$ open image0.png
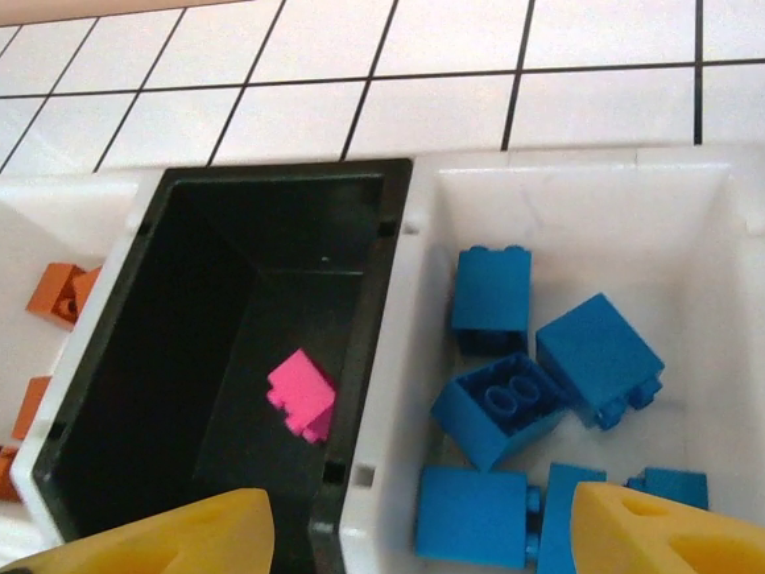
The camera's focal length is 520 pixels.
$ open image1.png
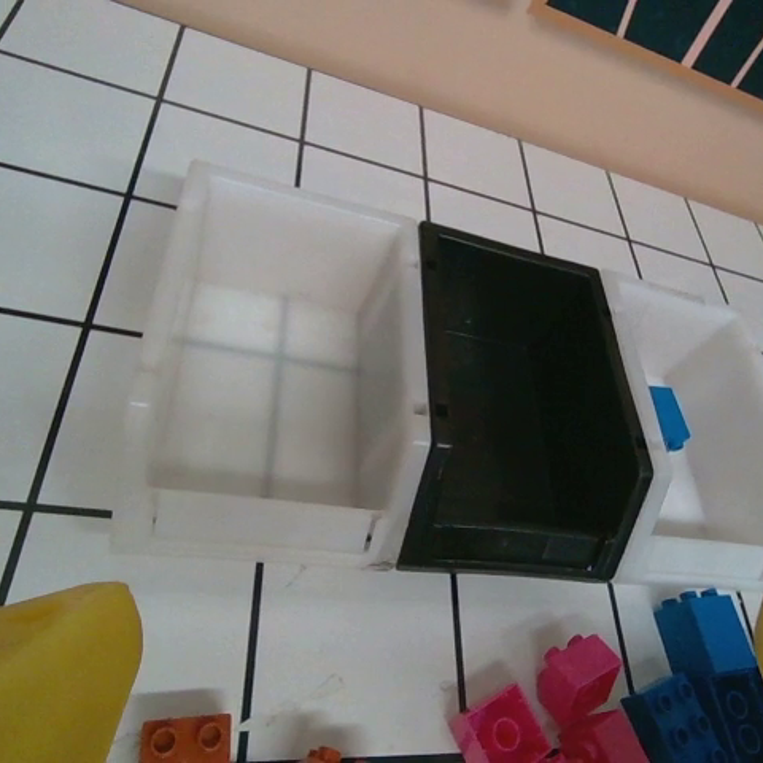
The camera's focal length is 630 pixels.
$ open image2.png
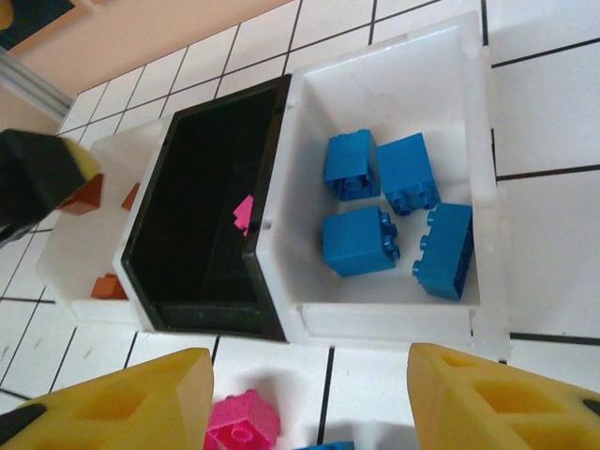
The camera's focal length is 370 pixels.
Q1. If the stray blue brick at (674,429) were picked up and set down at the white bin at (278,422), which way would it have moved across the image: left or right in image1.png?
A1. left

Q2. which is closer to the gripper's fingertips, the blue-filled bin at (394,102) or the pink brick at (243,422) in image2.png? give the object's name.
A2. pink brick

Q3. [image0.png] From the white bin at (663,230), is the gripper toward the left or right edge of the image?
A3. left

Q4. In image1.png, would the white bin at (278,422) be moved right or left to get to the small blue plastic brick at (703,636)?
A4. right

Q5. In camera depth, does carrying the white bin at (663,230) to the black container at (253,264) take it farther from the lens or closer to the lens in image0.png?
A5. farther

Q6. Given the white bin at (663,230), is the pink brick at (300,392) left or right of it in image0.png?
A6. left

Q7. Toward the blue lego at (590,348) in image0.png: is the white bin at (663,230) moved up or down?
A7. down

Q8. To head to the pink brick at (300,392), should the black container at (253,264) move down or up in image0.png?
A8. down

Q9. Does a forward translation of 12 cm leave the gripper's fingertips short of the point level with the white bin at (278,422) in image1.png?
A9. yes

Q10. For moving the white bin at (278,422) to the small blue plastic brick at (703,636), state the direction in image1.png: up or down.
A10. down

